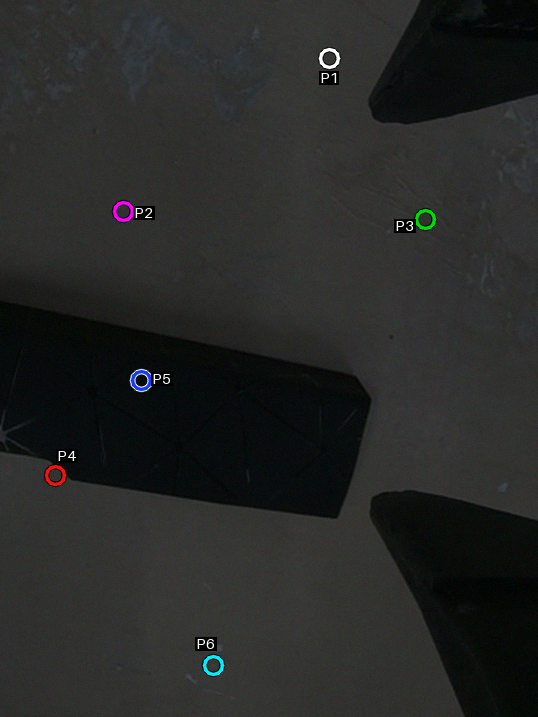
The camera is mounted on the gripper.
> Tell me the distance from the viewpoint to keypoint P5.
Roughly 9.4 inches.
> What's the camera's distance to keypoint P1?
Roughly 9.2 inches.
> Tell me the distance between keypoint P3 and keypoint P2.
Roughly 4.9 inches.
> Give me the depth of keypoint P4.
Roughly 11.4 inches.
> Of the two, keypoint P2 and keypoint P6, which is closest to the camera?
Keypoint P2.
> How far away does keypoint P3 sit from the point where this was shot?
Roughly 10.3 inches.
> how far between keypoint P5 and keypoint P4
Roughly 3.2 inches.
